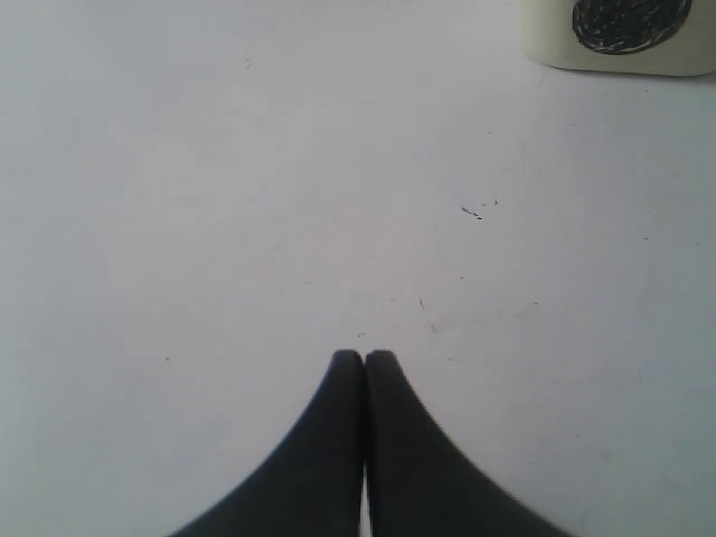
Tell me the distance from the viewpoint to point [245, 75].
18.0 in
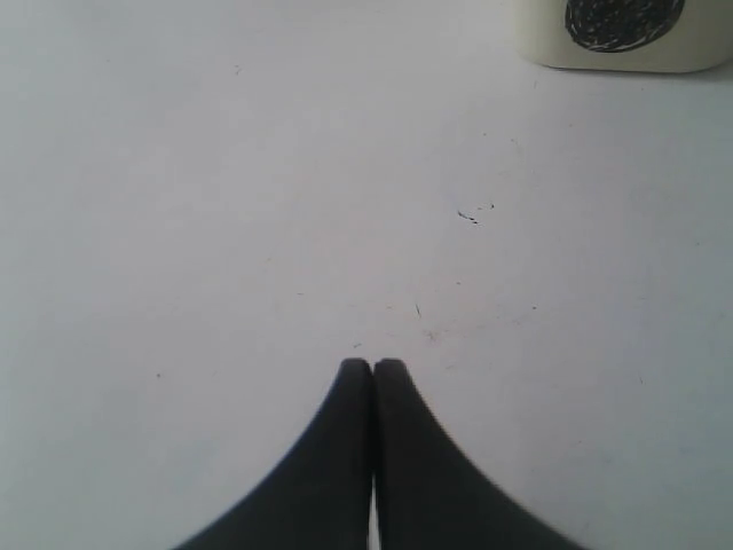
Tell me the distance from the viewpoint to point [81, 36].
23.5 in
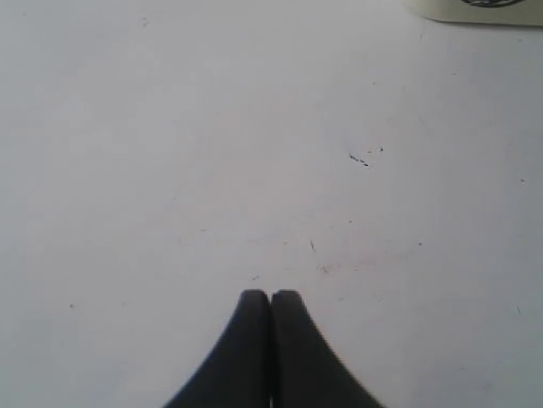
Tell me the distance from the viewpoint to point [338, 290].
10.7 in
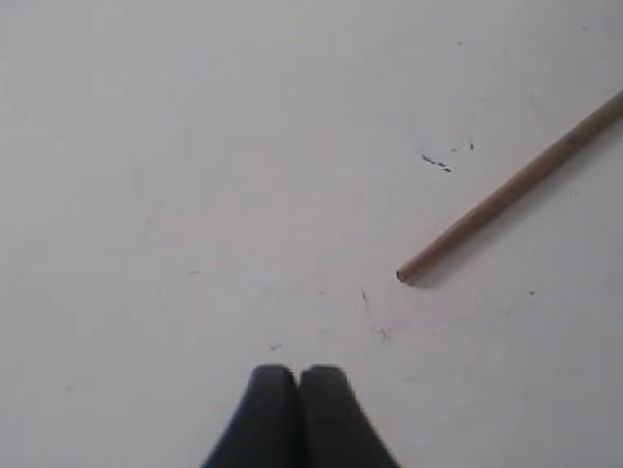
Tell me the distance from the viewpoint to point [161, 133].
14.5 in
